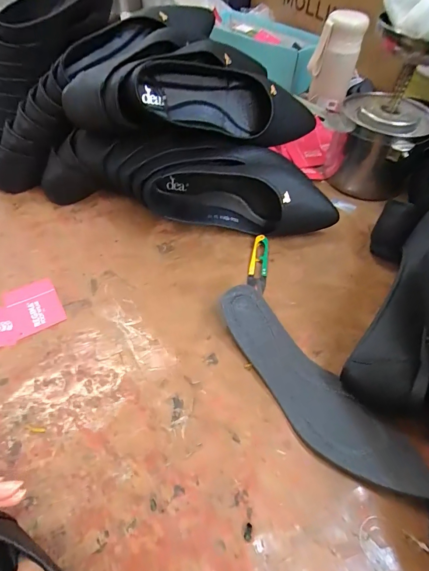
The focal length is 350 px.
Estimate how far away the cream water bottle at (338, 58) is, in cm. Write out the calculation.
Edge pixels: (354, 10), (319, 106)
Physical size parallel to the image plane ≈ 18.7 cm
Size in the image = √((354 − 319)² + (106 − 10)²) = 102 px
Depth = focal length × physical size / size in the image = 350 × 18.7 / 102 = 64.2 cm
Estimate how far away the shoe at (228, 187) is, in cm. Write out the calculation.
Edge pixels: (147, 177), (339, 214)
Physical size parallel to the image plane ≈ 27.1 cm
Size in the image = √((339 − 147)² + (214 − 177)²) = 196 px
Depth = focal length × physical size / size in the image = 350 × 27.1 / 196 = 48.4 cm
